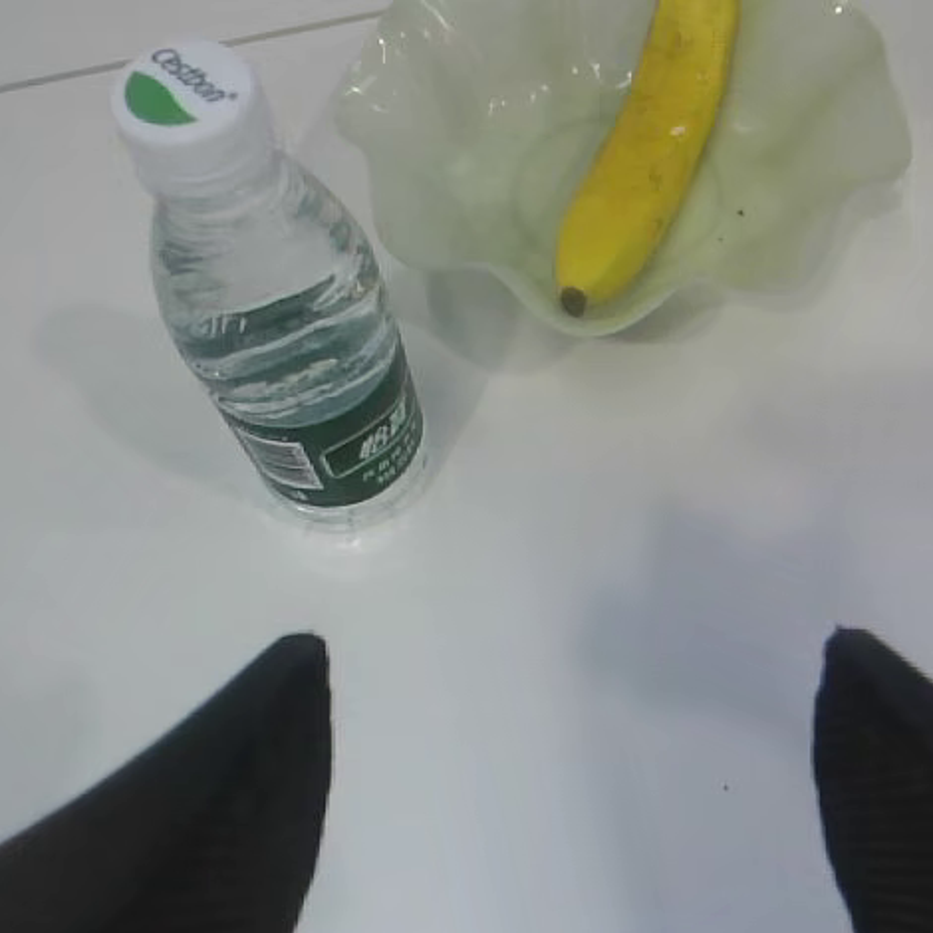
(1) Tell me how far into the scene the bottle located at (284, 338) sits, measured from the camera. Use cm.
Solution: 25.3
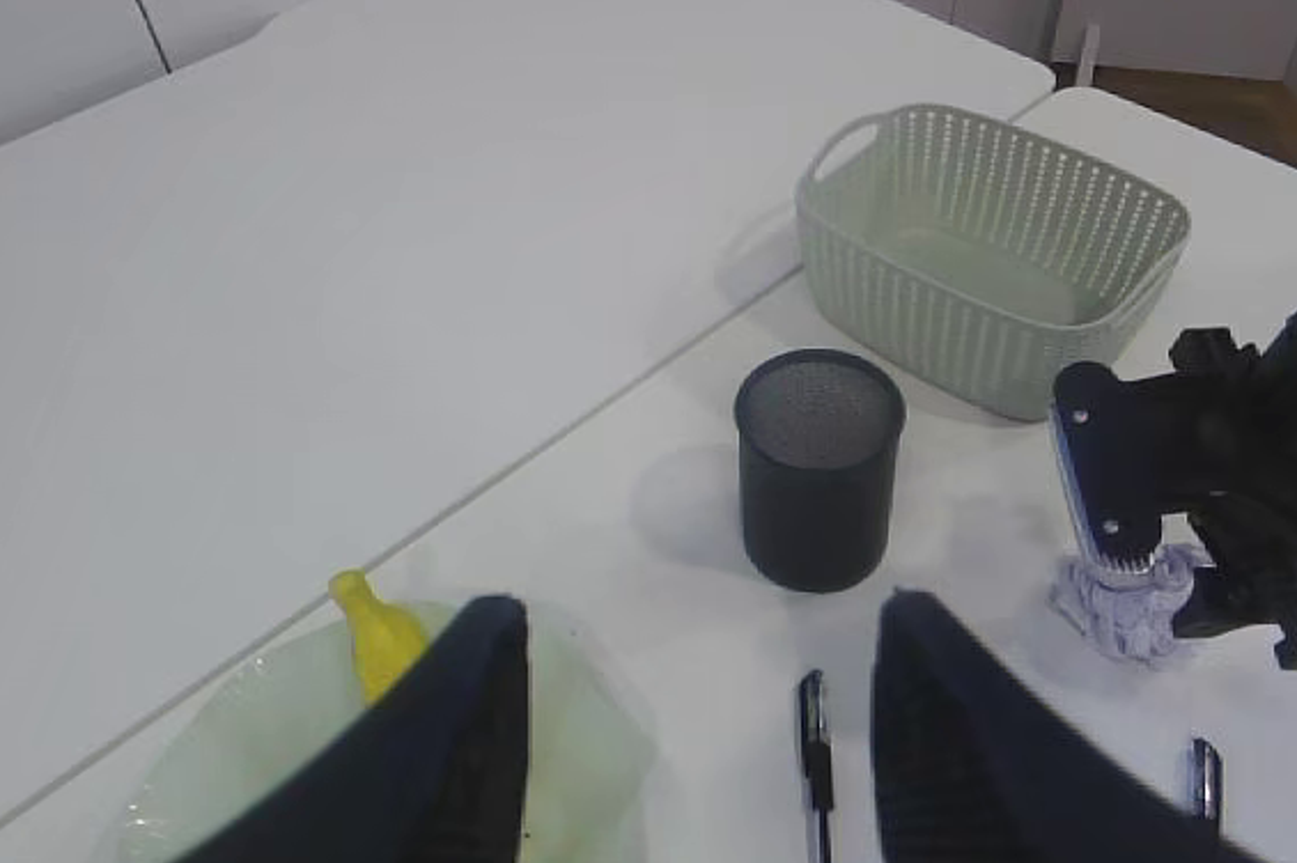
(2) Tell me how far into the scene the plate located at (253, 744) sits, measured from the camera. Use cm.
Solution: 52.0
